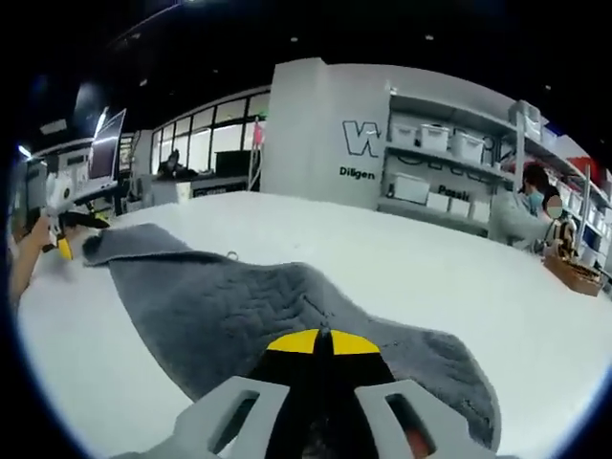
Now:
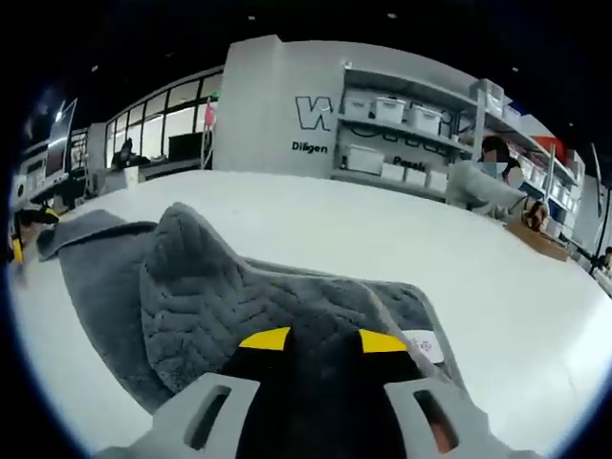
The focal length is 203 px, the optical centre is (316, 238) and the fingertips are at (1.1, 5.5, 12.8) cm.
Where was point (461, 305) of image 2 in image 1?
[491, 346]
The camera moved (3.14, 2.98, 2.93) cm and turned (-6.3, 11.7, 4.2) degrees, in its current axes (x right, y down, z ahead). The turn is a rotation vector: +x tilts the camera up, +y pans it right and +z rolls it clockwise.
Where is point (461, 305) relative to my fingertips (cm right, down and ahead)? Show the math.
Match in image 1: (491, 346)
Lens distortion: too large to triangulate
Estimated depth ≈ 17.0 cm
Right of the camera ≈ 15.7 cm
Down from the camera ≈ 7.3 cm
Offset = (right, down, depth) - fingertips = (15.7, 7.3, 17.0) - (1.1, 5.5, 12.8) = (14.6, 1.8, 4.2) cm
Would closing now pinch that exact spot? no
